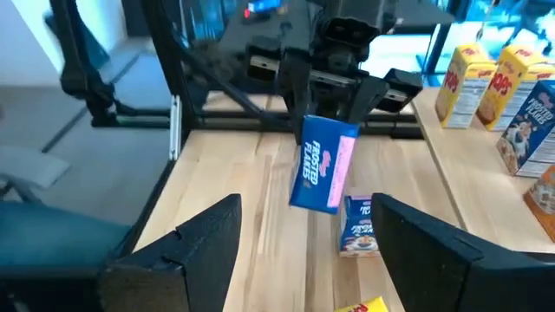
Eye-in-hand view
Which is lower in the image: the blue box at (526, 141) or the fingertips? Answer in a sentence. The fingertips are lower in the image.
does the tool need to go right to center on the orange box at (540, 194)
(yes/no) yes
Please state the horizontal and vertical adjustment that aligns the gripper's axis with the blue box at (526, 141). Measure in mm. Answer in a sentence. It's 334 mm to the right and 63 mm down in the gripper's frame.
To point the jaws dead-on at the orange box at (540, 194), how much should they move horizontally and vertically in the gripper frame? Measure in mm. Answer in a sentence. Move the gripper 320 mm to the right and 116 mm down.
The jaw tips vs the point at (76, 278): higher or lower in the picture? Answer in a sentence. In the picture, the jaw tips appear higher than the point at (76, 278).
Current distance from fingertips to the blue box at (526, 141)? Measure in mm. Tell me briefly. About 442 mm from the blue box at (526, 141).
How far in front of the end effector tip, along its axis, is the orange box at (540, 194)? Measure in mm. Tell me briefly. Looks like 224 mm.
